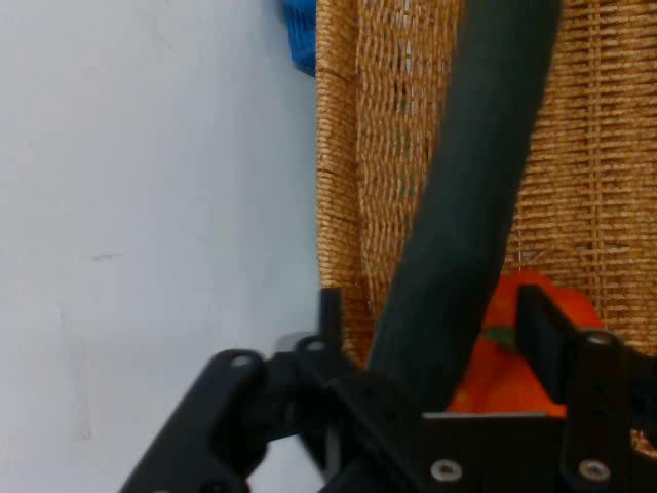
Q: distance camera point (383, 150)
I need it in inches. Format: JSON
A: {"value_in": 12.0}
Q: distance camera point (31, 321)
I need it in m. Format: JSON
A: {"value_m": 0.317}
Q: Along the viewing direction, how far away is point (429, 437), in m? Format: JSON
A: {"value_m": 0.102}
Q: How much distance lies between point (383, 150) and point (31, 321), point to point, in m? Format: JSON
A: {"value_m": 0.197}
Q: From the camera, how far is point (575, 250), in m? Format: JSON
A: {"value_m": 0.281}
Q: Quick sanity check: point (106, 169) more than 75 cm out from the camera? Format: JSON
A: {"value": false}
